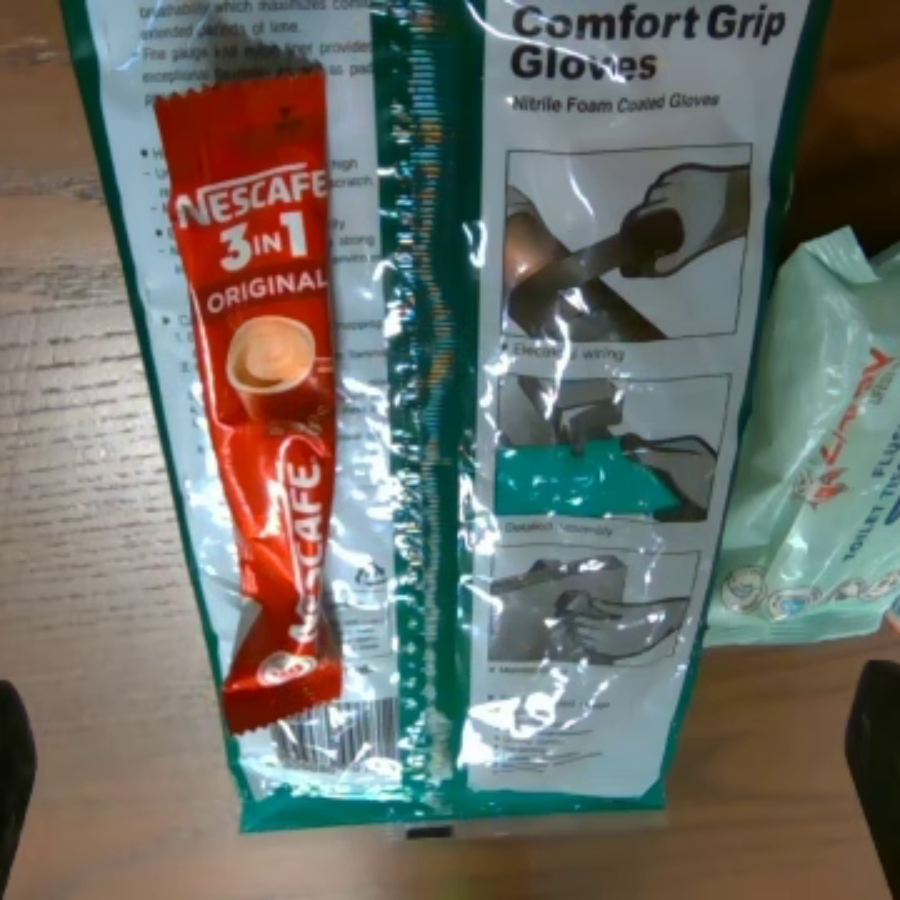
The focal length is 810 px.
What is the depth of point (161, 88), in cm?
14.6
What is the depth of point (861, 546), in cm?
20.7
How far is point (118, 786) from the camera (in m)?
0.260
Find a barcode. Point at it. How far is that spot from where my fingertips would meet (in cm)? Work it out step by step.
Where the fingertips would meet: pixel (420, 744), depth ≈ 9.5 cm
Barcode: pixel (338, 736), depth ≈ 23.4 cm
Ahead = object depth - fingertip depth = 23.4 - 9.5 = 13.9 cm
Right of the fingertips ≈ -2.4 cm
Down from the fingertips ≈ 4.9 cm
Total distance = √(ahead² + right² + down²) = √(13.9² + (-2.4)² + 4.9²) = 14.9 cm
